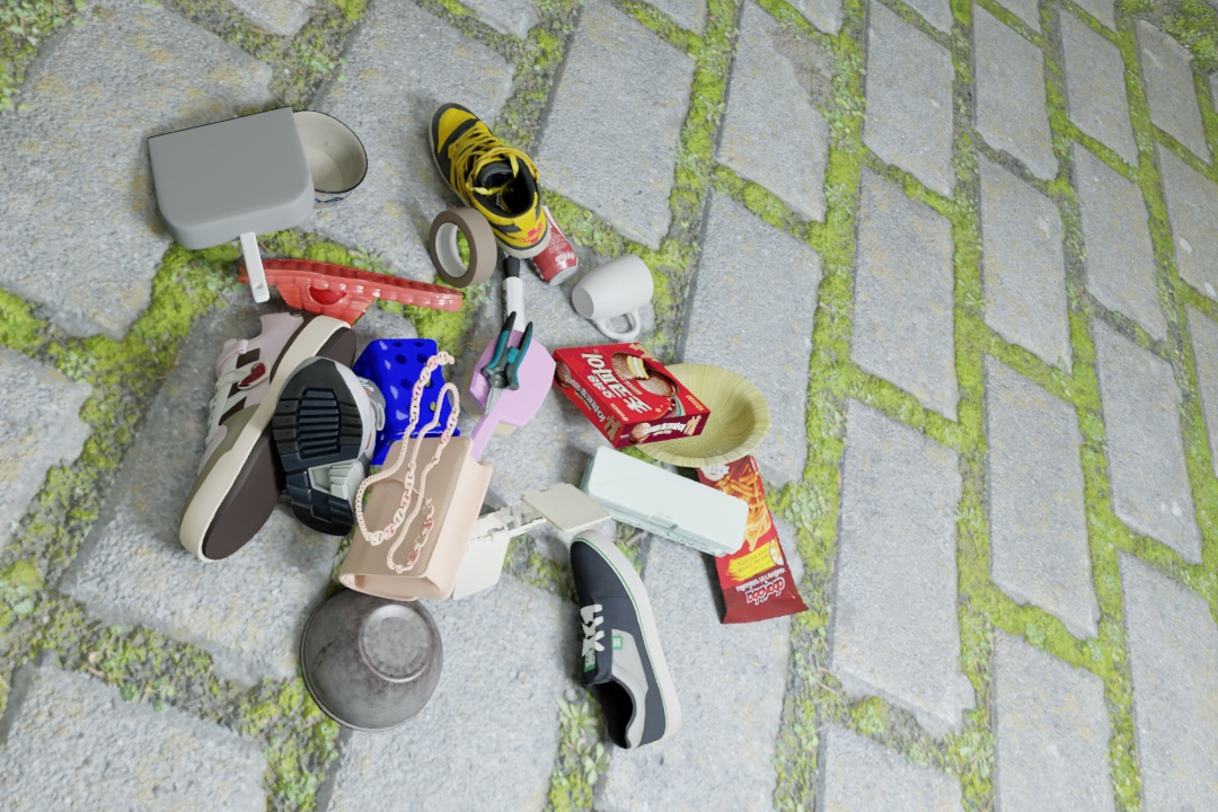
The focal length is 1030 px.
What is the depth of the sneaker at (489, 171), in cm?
126.9
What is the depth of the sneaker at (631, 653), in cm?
111.1
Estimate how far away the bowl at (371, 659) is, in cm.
99.6
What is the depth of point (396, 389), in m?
1.073
